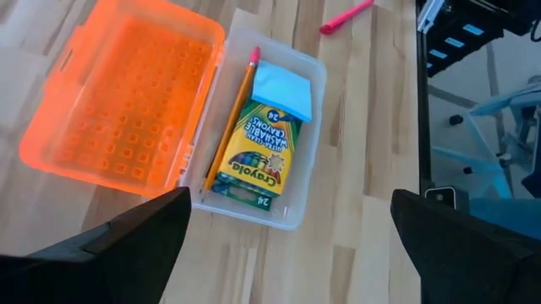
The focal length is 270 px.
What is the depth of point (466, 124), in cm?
175.0
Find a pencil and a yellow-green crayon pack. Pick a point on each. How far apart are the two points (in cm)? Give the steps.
Pencil: pixel (256, 54), depth ≈ 35.3 cm
Yellow-green crayon pack: pixel (254, 169), depth ≈ 29.4 cm
Difference across the image ≈ 14.5 cm
Depth difference = 35.3 - 29.4 = 5.9 cm
Total distance = √(difference across the image² + depth difference²) = √(14.5² + 5.9²) = 15.7 cm
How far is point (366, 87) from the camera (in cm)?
42.0
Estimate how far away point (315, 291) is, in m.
0.313
